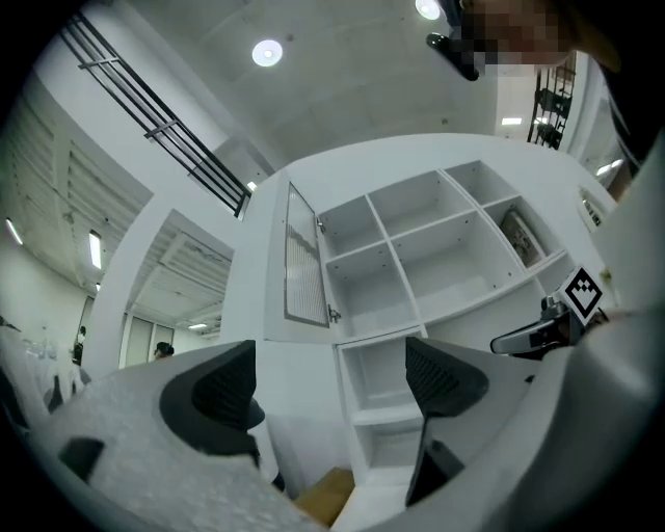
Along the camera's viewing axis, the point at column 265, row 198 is 1853mm out.
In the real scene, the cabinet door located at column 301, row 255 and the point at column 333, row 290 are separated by 225mm, point to point.
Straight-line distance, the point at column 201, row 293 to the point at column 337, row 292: 3281mm.
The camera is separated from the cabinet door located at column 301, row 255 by 484mm.
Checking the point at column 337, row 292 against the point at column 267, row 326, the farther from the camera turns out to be the point at column 337, row 292.
